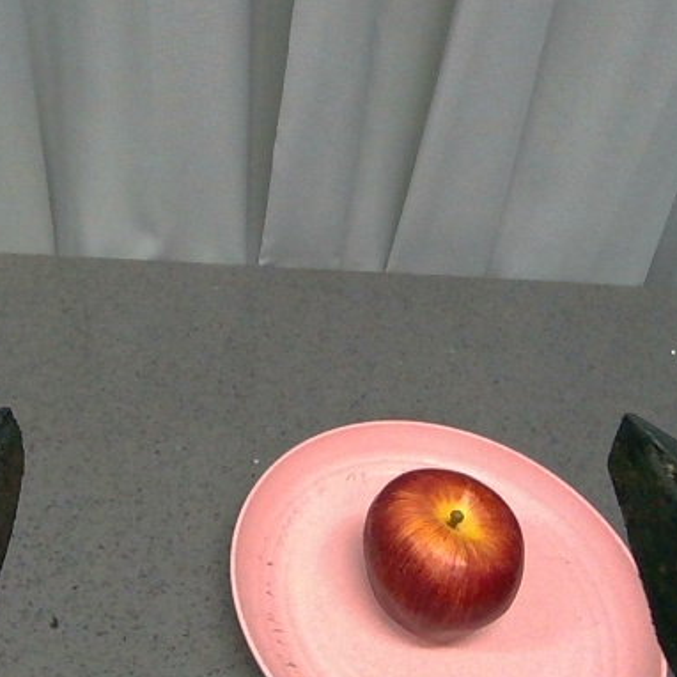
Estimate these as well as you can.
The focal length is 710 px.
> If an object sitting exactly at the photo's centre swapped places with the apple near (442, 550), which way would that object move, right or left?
Right
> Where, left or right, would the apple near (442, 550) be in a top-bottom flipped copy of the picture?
Right
